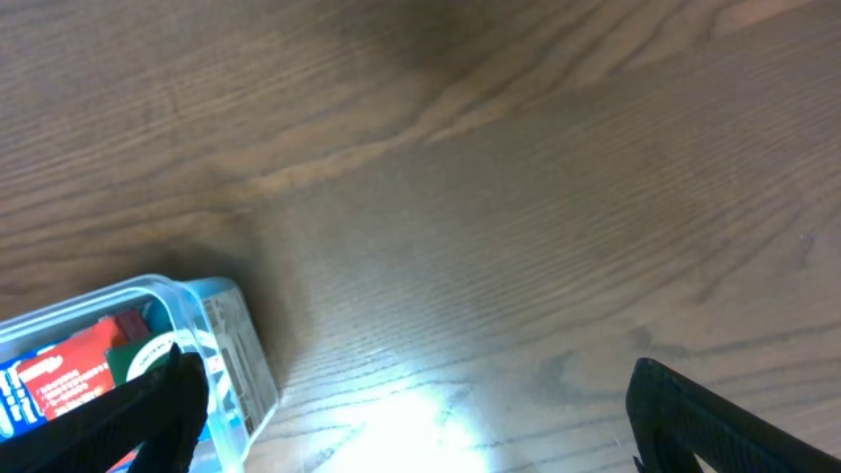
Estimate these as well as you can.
Relative to my fingers, the container at (197, 308) is on my left.
The fingertips would draw even with the container at (197, 308) after a forward move of 140 millimeters.
